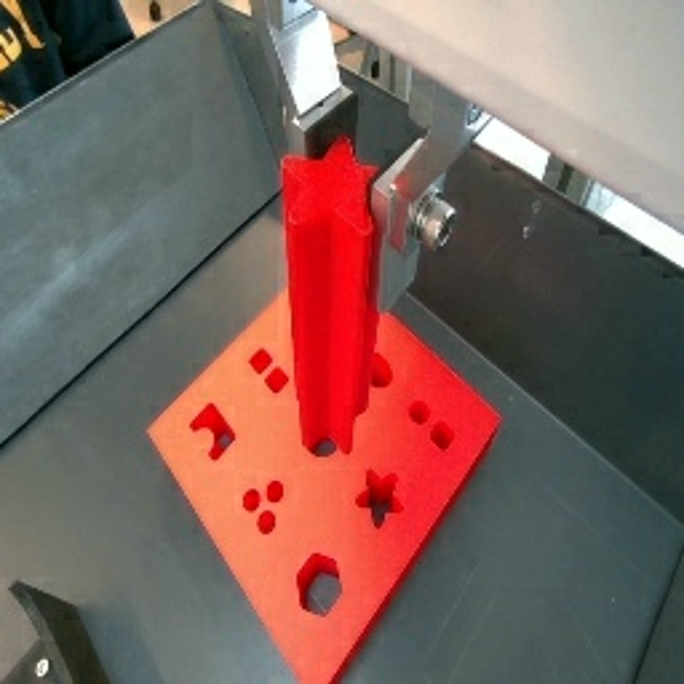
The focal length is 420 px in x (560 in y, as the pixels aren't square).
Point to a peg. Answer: x=327, y=311
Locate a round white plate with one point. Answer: not in the image
